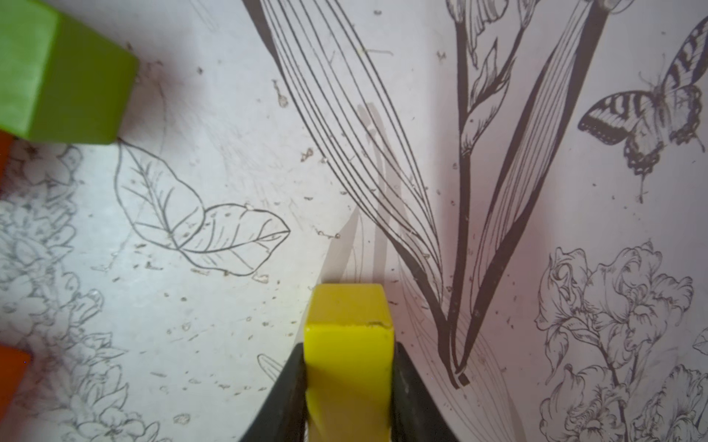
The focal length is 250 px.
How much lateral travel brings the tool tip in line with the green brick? 72 mm to the left.
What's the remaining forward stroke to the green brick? 8 mm.
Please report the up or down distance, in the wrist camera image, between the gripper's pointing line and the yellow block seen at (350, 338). 18 mm up.
